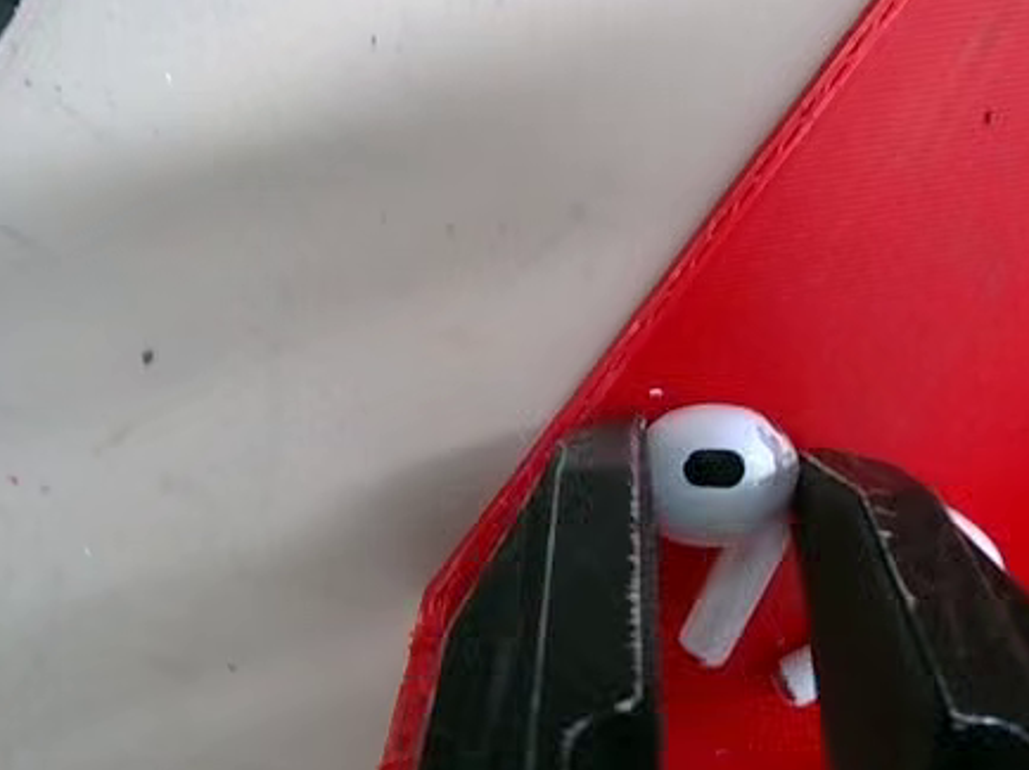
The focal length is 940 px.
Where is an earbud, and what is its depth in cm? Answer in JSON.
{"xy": [724, 470], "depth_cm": 9.5}
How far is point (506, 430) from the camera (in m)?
0.10
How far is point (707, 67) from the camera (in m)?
0.10
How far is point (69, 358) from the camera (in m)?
0.10
